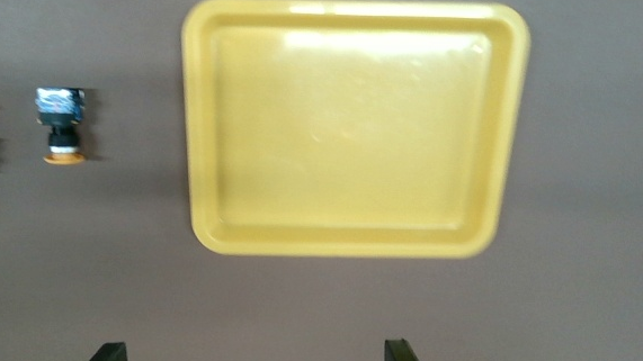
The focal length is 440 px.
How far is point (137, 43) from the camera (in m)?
0.45
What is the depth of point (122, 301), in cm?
53.7
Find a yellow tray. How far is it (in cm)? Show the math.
Position in the image: (351, 125)
Edges: (187, 125), (513, 130)
Apparent size = √((513 - 187)² + (130 - 125)²) = 326 px
Physical size ≈ 33.7 cm
Distance = focal length × physical size / apparent size = 440 × 33.7 / 326 = 45.5 cm
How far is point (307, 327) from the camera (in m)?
0.55
